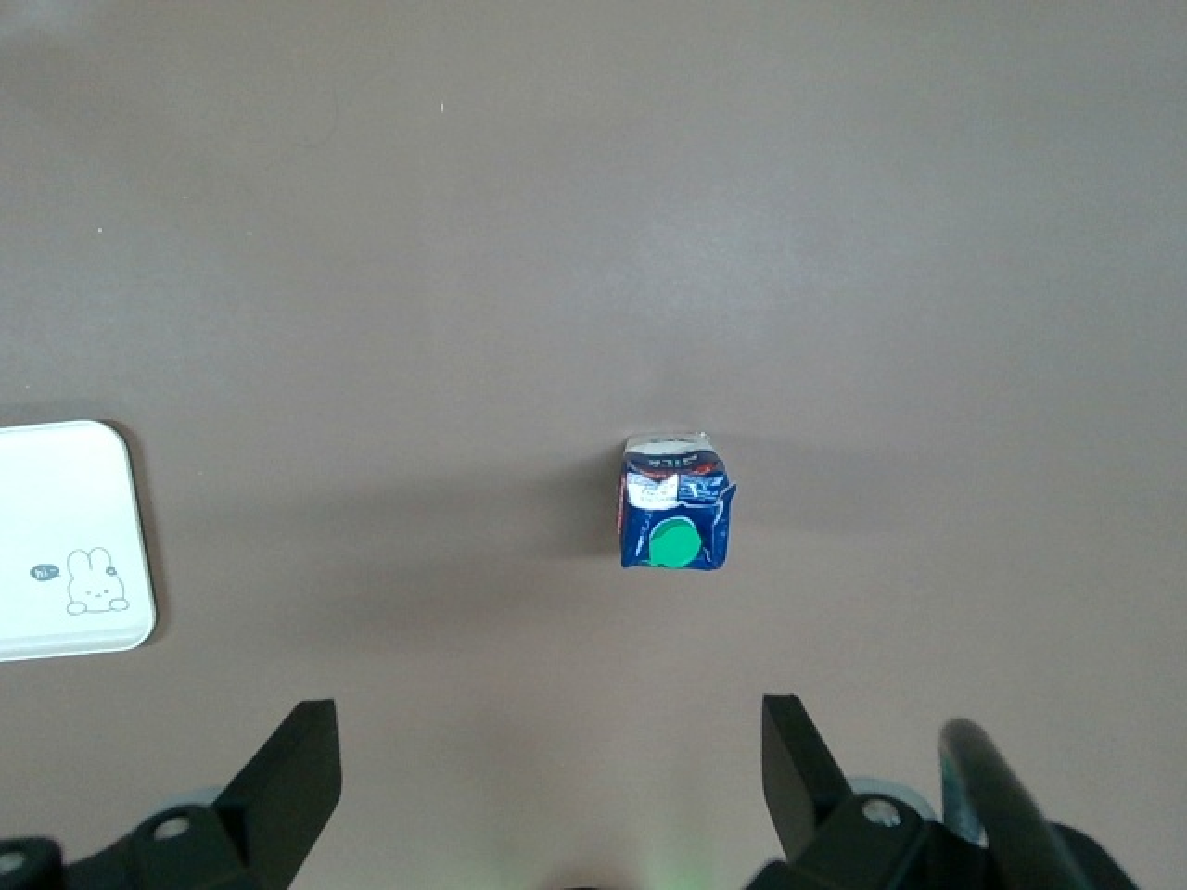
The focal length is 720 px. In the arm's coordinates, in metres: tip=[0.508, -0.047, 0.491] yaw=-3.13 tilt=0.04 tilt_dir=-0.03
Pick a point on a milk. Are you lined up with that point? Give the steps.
Milk: at (672, 507)
Spot straight below the gripper: (602, 451)
Error right in the image ≈ 0.050 m
Error up in the image ≈ -0.013 m
Image right, in the arm's axes = (cos(yaw), sin(yaw)) = (cos(-3.13), sin(-3.13)) = (-1.000, -0.012)
Image up, in the arm's axes = (-sin(yaw), cos(yaw)) = (0.012, -1.000)
Move = error right × image right + error up × image up = 0.050 × (-1.000, -0.012) + (-0.013) × (0.012, -1.000) = (-0.050, 0.012) m
Goal = tip + move = (0.508, -0.047) + (-0.050, 0.012) = (0.458, -0.035) m
Length of the move = √((-0.050)² + 0.012²) = 0.051 m
Lined up (within 0.02 m)? 0.051 ≥ 0.02, so no
